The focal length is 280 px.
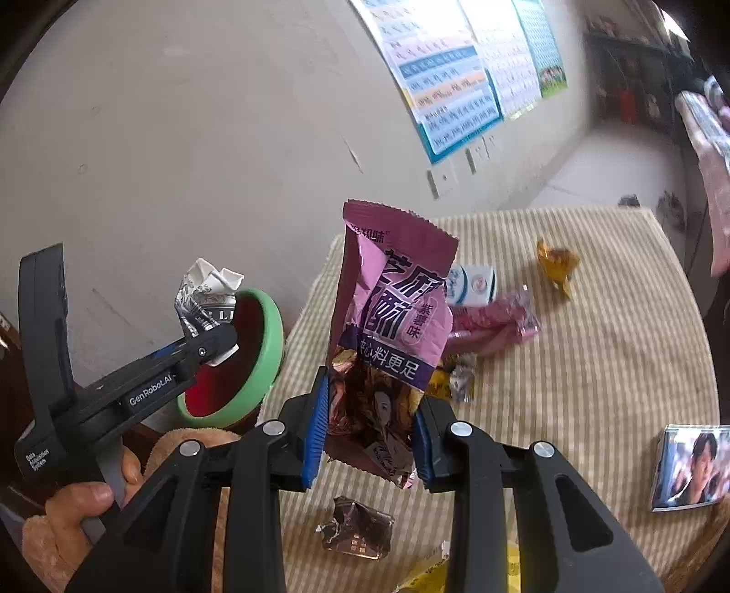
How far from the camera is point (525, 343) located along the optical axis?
0.789ft

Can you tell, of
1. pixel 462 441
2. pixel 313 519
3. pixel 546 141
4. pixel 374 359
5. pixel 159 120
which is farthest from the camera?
pixel 546 141

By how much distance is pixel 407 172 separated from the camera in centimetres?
63.2

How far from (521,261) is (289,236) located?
0.442 metres

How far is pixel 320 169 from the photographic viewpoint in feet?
1.711

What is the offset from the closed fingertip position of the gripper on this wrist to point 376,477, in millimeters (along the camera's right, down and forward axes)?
(9, 119, 95)

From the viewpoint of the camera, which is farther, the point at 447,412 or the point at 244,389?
the point at 244,389

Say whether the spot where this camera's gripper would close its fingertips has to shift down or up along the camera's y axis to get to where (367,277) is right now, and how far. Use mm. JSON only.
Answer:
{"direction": "up", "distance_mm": 48}

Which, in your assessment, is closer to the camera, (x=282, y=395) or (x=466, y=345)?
(x=466, y=345)

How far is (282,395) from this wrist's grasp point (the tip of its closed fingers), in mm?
232

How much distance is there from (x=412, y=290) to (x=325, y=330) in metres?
0.281

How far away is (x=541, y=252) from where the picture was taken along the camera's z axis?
0.841 feet

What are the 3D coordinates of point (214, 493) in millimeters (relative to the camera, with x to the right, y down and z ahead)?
(-43, 54, 59)

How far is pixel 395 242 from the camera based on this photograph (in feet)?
0.335

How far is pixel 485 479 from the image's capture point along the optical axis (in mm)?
55

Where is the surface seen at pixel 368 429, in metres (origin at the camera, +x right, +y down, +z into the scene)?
(0.001, 0.049, 0.106)

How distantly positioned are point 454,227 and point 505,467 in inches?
14.58

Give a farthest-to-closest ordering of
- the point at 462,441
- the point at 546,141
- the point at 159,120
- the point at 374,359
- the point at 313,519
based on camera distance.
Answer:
the point at 546,141, the point at 159,120, the point at 313,519, the point at 374,359, the point at 462,441

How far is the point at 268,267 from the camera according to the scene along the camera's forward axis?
563 mm

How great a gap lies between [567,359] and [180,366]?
0.295m

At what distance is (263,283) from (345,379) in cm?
51.9

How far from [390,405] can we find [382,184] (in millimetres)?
611

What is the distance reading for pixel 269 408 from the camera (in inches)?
12.71

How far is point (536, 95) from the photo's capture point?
0.729 m

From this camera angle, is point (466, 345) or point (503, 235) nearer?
point (466, 345)

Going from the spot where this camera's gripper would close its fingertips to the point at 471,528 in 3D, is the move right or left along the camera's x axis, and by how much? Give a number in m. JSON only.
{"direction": "right", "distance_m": 0.021}

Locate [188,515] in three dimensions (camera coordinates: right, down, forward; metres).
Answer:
(-0.041, 0.048, 0.041)
